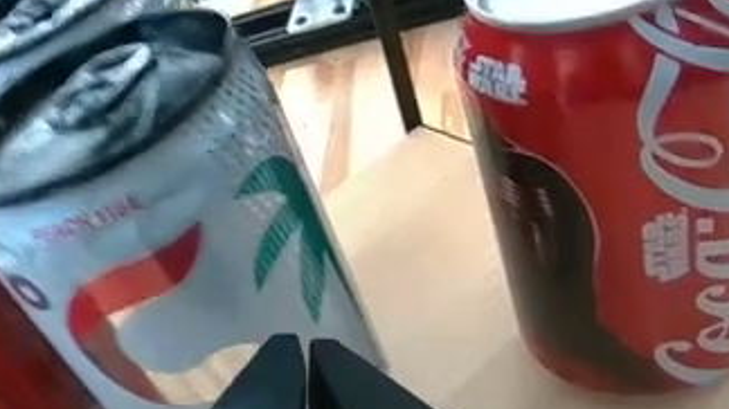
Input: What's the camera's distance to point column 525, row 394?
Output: 9.3 inches from the camera.
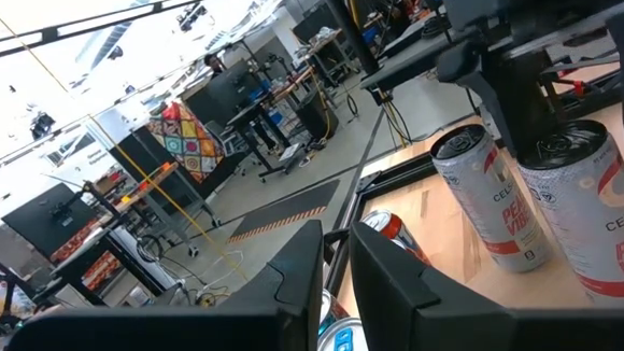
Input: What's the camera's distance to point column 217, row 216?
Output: 186.8 inches from the camera.
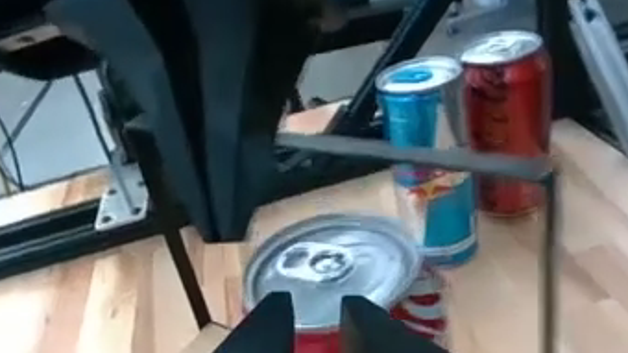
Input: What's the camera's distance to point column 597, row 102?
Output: 21.3 inches from the camera.
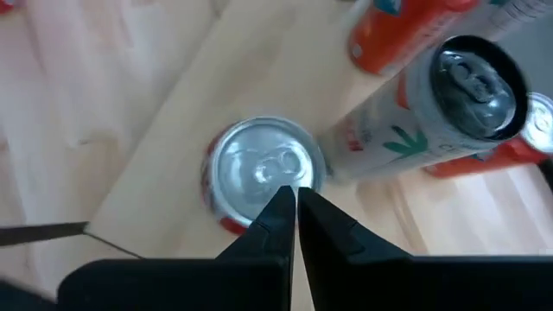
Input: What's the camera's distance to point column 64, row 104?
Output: 10.9 inches from the camera.
